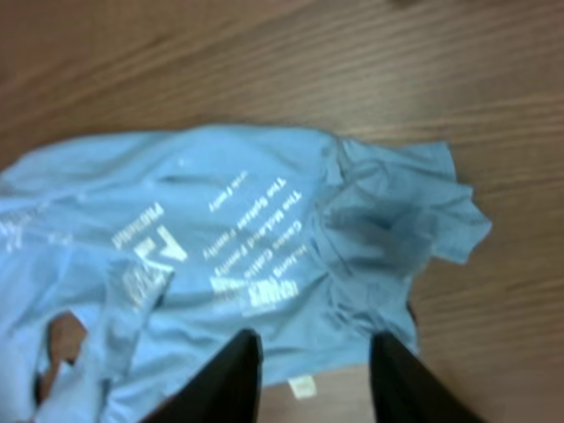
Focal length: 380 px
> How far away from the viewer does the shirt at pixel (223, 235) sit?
roughly 390 millimetres
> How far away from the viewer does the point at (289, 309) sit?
roughly 388 millimetres
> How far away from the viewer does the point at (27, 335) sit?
roughly 455 millimetres
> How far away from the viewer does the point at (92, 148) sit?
roughly 393 millimetres
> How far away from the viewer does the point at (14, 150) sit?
roughly 428 millimetres
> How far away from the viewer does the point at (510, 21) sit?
roughly 307 millimetres
